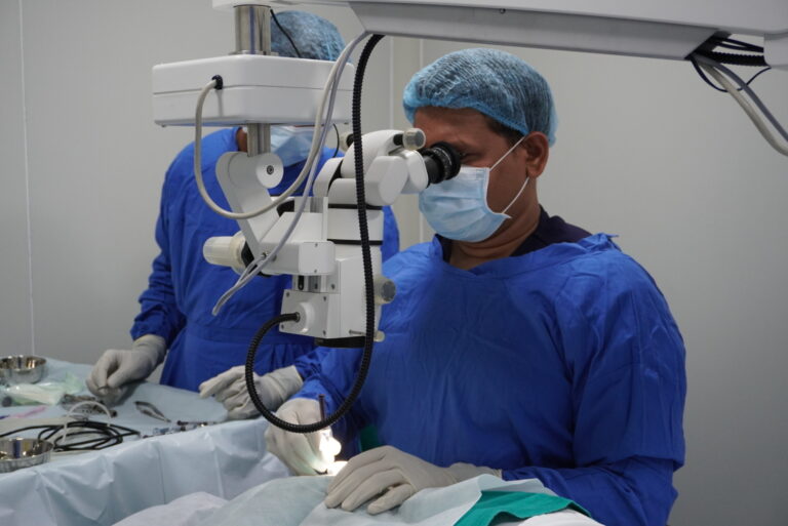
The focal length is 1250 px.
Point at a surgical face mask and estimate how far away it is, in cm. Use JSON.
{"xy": [465, 204], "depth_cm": 196.3}
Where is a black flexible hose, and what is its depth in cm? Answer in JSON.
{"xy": [367, 284], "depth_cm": 163.2}
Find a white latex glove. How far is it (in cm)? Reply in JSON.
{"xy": [392, 479], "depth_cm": 177.6}
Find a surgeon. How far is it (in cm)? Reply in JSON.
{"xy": [204, 282], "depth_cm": 259.0}
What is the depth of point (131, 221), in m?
3.474
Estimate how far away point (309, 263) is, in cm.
159.7
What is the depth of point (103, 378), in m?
2.388
